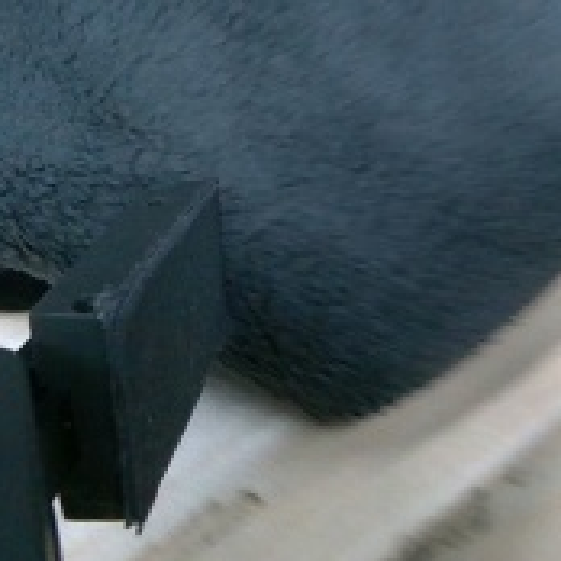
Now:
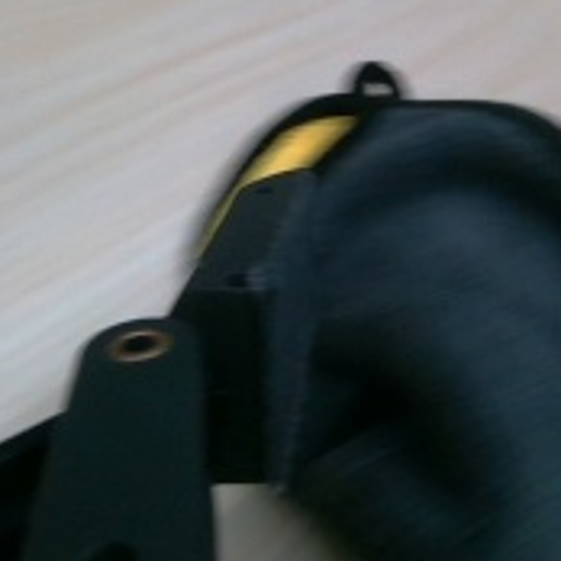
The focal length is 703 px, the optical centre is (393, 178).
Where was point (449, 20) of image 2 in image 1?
out of view
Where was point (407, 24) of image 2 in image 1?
out of view
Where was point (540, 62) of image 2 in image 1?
out of view
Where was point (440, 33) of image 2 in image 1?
out of view
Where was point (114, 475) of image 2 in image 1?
on the gripper
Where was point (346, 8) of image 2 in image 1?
out of view
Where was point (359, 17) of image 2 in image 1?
out of view
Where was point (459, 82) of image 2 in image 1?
out of view
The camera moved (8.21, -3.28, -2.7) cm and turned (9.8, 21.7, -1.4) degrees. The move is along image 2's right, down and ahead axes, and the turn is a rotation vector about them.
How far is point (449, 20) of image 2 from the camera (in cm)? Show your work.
Same point in image 1: out of view, so can't triangulate
Estimated depth ≈ 33.1 cm
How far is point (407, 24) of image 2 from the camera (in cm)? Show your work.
Same point in image 1: out of view, so can't triangulate
Estimated depth ≈ 32.1 cm
